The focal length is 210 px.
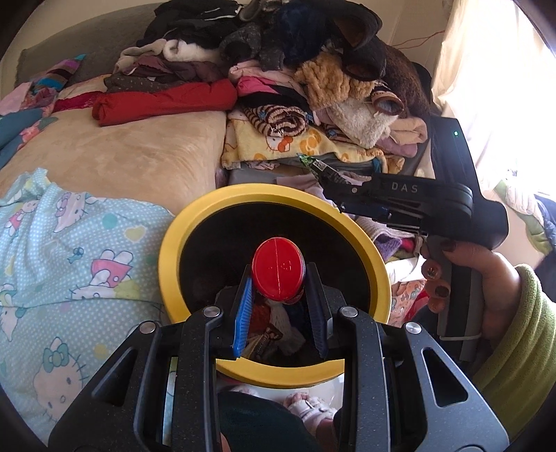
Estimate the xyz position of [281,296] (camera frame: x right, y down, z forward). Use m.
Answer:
(0.002, 0.039, 0.108)

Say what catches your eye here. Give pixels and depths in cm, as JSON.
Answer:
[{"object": "yellow-rimmed bin", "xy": [377, 271], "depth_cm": 25.0}, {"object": "red-capped bottle", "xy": [279, 273], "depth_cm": 11.5}]

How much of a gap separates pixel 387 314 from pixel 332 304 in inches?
6.57

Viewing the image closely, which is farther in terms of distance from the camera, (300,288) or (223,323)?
(300,288)

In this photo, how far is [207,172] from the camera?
1.712 feet

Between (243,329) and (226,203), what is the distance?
0.744 feet

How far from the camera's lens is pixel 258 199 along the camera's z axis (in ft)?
1.044

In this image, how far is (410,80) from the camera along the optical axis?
59.3 centimetres

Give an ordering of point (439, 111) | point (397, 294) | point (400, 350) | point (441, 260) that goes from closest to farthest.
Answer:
point (400, 350)
point (441, 260)
point (397, 294)
point (439, 111)

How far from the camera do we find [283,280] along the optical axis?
0.369 feet

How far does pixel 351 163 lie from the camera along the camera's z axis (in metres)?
0.805

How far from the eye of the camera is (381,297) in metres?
0.221

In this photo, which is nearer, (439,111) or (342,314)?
(342,314)

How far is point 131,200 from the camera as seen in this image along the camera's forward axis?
0.865ft

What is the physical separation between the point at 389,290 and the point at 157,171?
16.26 inches

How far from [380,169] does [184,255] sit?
910 mm

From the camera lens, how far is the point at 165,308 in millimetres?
152

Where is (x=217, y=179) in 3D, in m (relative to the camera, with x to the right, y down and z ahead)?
(-0.230, -0.156, 0.781)
